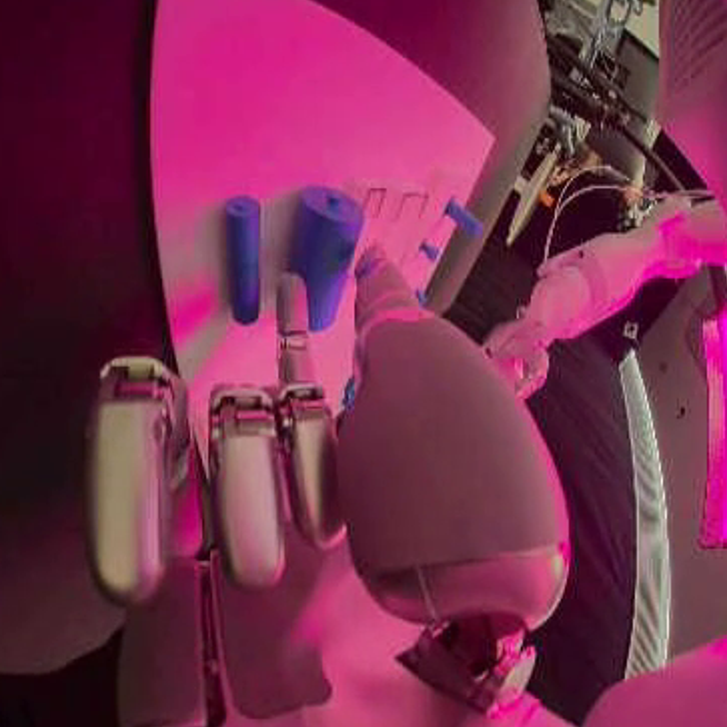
Between the spot at (275,89) and the spot at (455,121), the nearer to the camera turns out to be the spot at (275,89).
Taking depth into account, the spot at (455,121) and the thin blue bar located at (243,255) are 21 centimetres apart.
Of the spot at (585,269) and the spot at (111,329), the lower depth value goes to the spot at (111,329).
